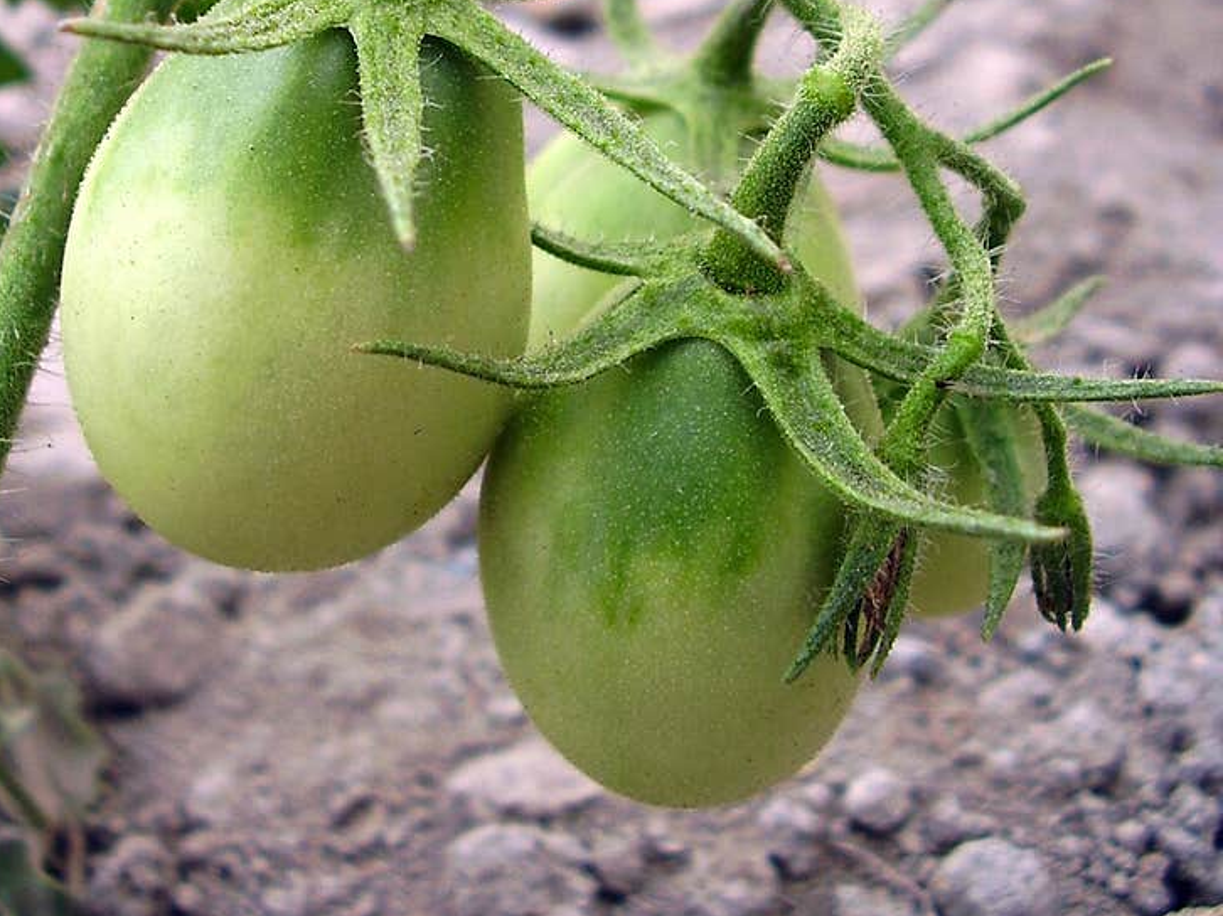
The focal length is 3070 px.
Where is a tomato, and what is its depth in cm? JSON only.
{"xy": [292, 300], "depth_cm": 29.4}
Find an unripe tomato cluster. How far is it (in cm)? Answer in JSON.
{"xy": [376, 445], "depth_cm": 30.1}
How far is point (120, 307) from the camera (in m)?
0.298
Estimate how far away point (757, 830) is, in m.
0.398
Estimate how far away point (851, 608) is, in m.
0.299
